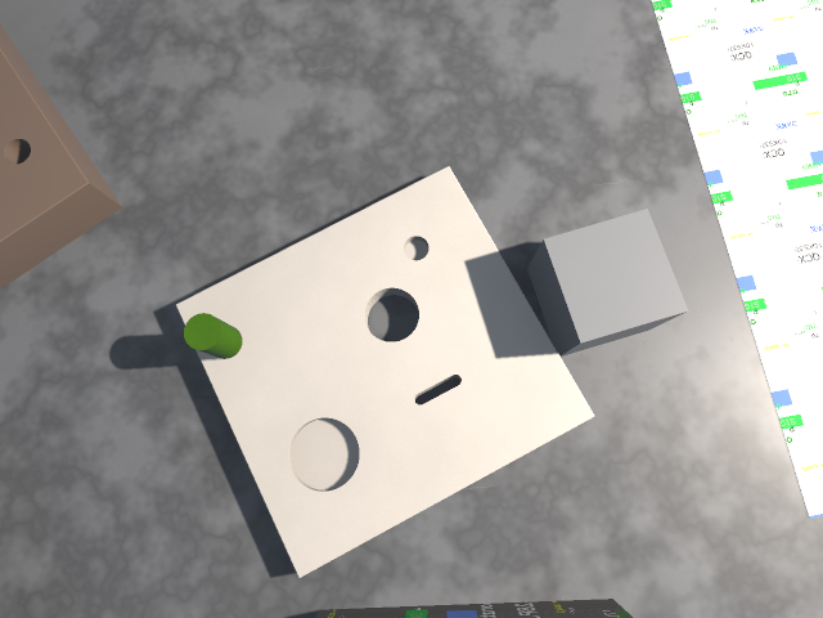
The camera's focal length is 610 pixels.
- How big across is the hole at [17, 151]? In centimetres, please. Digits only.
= 1.2
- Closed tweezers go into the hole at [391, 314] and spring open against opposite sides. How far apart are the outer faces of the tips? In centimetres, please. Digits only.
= 2.4
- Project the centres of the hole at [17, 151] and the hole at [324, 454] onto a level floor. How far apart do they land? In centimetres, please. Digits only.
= 19.3
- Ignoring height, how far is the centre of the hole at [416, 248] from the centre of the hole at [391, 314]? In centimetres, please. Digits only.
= 3.2
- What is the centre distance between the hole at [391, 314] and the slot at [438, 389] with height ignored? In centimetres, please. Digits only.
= 3.9
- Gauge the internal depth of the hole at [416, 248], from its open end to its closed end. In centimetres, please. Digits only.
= 0.6
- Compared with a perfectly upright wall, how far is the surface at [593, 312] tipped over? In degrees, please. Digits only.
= 90
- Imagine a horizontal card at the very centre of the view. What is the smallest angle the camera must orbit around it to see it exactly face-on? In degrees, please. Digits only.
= 12
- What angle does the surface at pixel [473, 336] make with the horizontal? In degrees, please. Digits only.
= 0
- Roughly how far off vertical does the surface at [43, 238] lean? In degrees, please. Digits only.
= 0
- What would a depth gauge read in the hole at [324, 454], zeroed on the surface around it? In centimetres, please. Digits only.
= 0.5
